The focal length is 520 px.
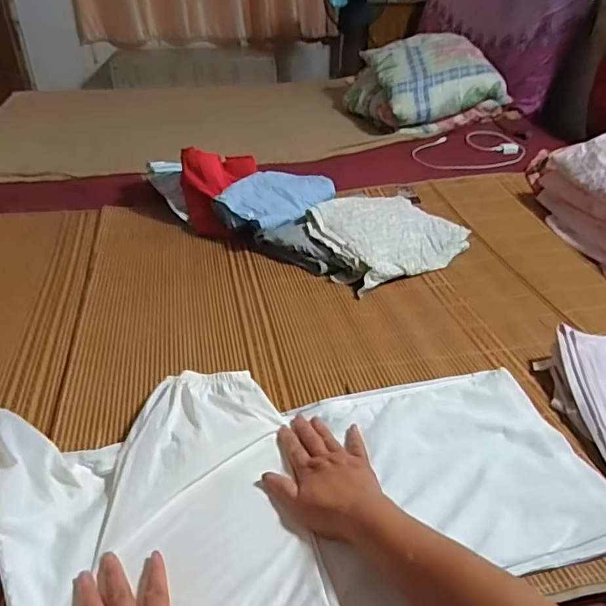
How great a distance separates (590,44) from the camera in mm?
1573

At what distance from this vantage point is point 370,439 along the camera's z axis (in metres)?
0.637

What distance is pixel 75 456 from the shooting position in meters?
0.592

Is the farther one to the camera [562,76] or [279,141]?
[562,76]

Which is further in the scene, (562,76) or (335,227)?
(562,76)

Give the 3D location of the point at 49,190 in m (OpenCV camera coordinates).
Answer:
(-0.618, -0.274, 1.278)

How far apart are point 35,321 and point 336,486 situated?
556 mm

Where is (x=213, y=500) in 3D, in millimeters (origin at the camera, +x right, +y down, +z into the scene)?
(-97, 214, 568)

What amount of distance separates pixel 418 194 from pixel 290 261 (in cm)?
42.0

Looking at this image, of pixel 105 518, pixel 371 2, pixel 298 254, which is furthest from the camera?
pixel 371 2

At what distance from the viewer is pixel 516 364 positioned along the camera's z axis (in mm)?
778

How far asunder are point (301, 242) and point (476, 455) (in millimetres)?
529

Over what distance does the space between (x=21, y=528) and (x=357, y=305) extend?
1.879 feet

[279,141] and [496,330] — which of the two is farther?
[279,141]

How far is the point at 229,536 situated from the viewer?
539mm

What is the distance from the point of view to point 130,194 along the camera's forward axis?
1.223 m

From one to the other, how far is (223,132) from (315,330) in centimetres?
84.3

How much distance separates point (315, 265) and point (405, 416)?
1.306ft

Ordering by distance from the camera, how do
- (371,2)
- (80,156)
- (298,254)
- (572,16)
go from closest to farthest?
1. (298,254)
2. (80,156)
3. (572,16)
4. (371,2)

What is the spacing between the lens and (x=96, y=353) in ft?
2.527

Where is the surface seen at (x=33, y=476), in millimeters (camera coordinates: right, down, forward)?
(-285, 184, 556)

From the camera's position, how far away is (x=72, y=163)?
140.0cm

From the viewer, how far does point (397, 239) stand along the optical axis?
1.040 meters
